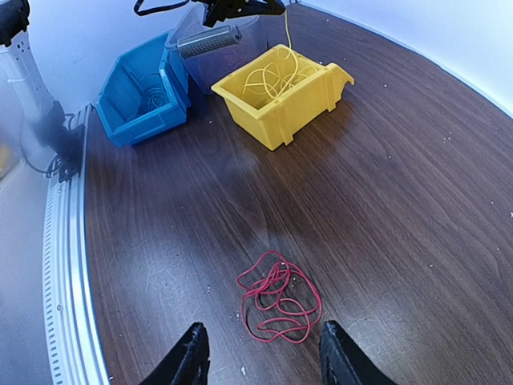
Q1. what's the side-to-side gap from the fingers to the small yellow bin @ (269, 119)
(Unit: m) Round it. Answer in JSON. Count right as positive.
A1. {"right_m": 0.01}

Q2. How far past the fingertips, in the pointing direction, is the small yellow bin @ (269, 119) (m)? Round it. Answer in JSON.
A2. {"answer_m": 0.27}

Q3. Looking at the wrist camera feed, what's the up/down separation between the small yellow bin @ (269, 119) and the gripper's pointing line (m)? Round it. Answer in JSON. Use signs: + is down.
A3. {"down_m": -0.04}

